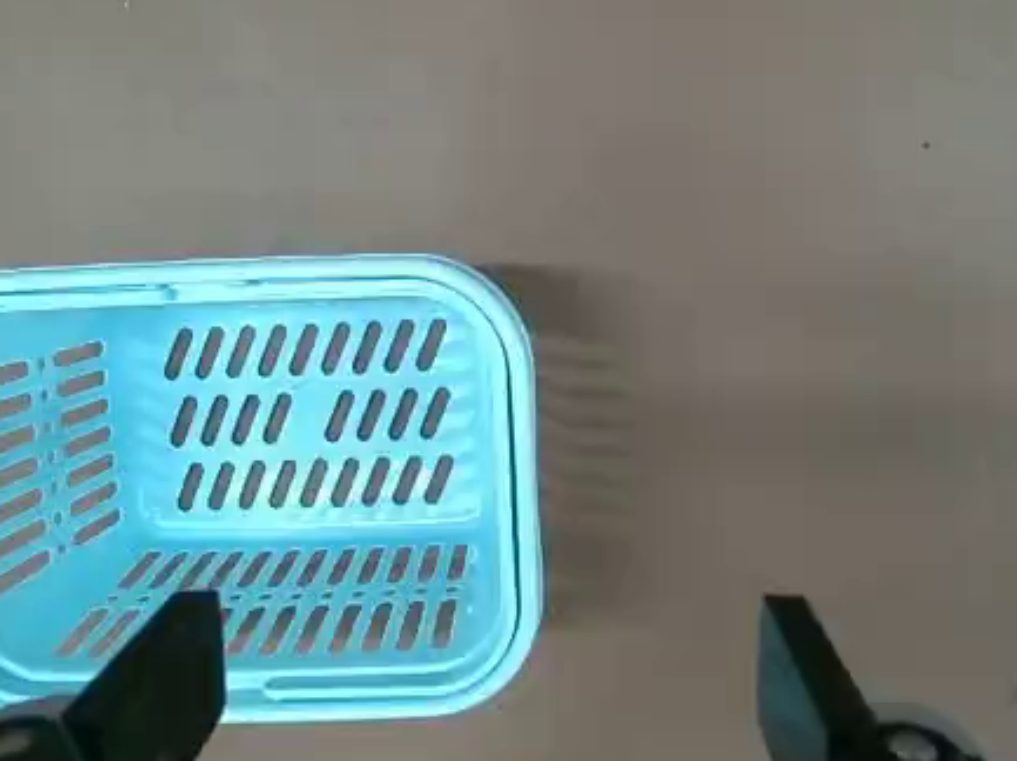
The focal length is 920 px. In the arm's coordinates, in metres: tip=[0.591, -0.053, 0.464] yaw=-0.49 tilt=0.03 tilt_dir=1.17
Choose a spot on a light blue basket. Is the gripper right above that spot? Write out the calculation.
Light blue basket: at (214, 280)
Going straight down, the gripper lands at: (545, 325)
Gap right in the picture ≈ -0.156 m
Gap up in the picture ≈ 0.042 m
Picture right, in the arm's axes = (cos(yaw), sin(yaw)) = (cos(-0.49), sin(-0.49)) = (0.882, -0.471)
Picture up, in the arm's axes = (-sin(yaw), cos(yaw)) = (0.471, 0.882)
Move = gap right × picture right + gap up × picture up = -0.156 × (0.882, -0.471) + 0.042 × (0.471, 0.882) = (-0.118, 0.111) m
Goal = tip + move = (0.591, -0.053) + (-0.118, 0.111) = (0.473, 0.058) m
Distance to move = √((-0.118)² + 0.111²) = 0.162 m
Lined up (within 0.02 m)? 0.162 ≥ 0.02, so no
